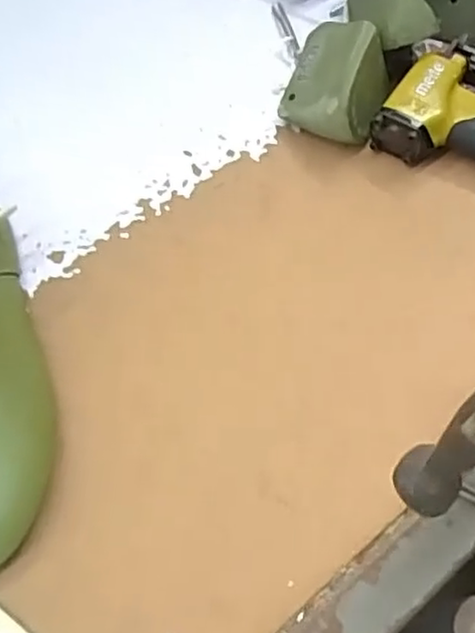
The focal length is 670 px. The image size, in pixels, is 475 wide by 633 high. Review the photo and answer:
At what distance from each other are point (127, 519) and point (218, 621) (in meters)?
0.080

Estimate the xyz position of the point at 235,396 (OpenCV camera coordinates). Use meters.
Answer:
(0.002, 0.052, 0.476)

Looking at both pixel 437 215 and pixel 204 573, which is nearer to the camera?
pixel 204 573

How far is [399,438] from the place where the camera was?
0.444 metres

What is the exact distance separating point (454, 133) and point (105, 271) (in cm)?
29.0

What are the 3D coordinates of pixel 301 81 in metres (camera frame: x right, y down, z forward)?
(0.054, -0.198, 0.541)

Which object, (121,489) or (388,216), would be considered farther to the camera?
(388,216)

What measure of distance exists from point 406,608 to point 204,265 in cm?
26.4

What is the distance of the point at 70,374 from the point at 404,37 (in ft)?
1.177

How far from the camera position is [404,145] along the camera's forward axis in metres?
0.508

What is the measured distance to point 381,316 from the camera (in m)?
0.479

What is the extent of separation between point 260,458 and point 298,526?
0.047 meters

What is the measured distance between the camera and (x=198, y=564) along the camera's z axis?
0.439 m

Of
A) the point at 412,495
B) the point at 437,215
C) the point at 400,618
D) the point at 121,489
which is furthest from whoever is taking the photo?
the point at 437,215

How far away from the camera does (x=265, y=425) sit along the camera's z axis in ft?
1.526

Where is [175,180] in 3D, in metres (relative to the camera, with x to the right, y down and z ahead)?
(-0.048, -0.112, 0.546)

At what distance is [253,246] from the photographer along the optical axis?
20.45 inches

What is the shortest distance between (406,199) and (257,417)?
203 millimetres

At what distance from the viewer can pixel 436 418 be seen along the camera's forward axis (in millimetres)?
440

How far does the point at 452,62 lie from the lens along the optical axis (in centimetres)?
51.4

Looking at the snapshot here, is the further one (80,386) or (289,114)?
(289,114)

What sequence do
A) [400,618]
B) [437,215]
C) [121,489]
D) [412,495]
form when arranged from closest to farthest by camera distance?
[412,495]
[400,618]
[121,489]
[437,215]

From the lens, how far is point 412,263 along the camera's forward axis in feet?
1.611
